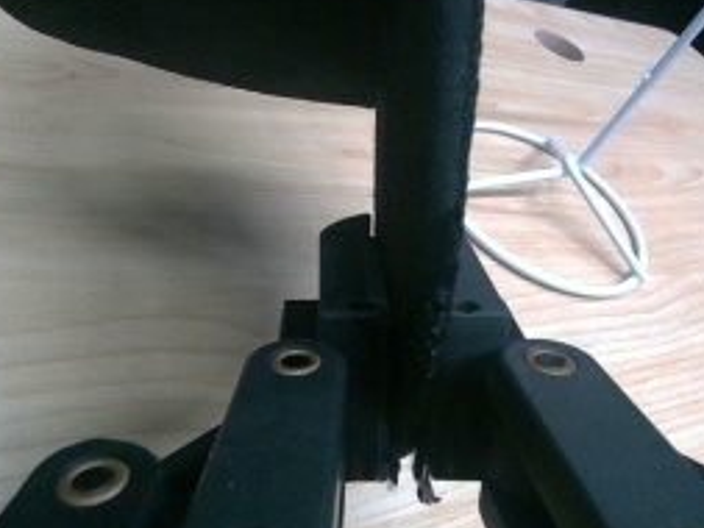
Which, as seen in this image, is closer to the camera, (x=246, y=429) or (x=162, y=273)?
(x=246, y=429)

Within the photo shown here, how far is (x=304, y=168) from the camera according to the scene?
294 millimetres

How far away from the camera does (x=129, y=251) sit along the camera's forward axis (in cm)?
22.4

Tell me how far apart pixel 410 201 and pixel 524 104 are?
1.289ft

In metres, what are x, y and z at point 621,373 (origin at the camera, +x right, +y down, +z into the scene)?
(0.122, 0.050, 0.279)

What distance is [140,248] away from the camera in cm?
22.6

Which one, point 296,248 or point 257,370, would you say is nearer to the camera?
point 257,370

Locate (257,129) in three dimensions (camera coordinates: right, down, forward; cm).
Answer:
(-4.8, -6.8, 30.2)

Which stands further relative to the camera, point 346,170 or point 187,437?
point 346,170

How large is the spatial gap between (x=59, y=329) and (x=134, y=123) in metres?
0.115

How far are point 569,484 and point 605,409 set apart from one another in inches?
0.48

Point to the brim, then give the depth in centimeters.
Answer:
(427,193), 7.2 centimeters

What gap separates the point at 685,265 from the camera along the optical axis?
0.363 m

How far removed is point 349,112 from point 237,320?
0.543 ft

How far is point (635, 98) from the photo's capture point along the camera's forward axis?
0.298 metres

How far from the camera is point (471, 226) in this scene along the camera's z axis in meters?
0.306

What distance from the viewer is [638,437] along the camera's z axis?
0.062 m

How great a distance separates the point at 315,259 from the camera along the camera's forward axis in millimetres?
257
